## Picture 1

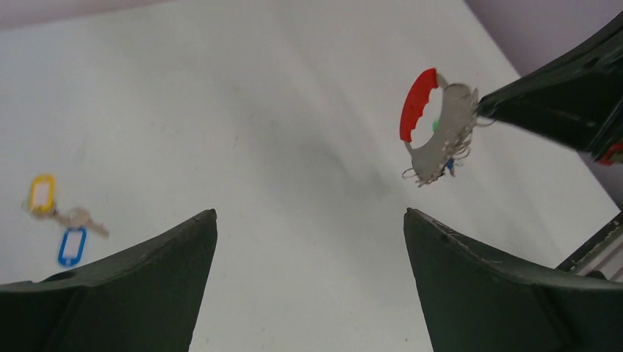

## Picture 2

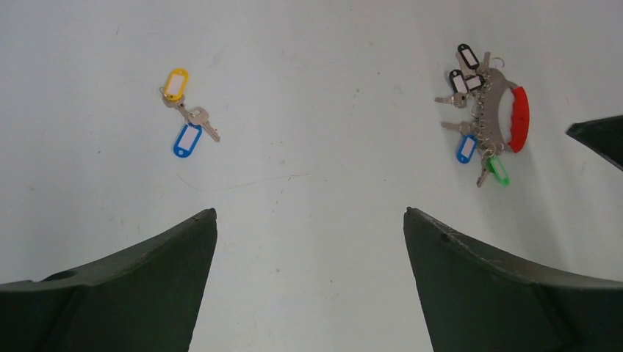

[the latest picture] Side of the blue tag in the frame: right.
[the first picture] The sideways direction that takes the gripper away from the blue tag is right.
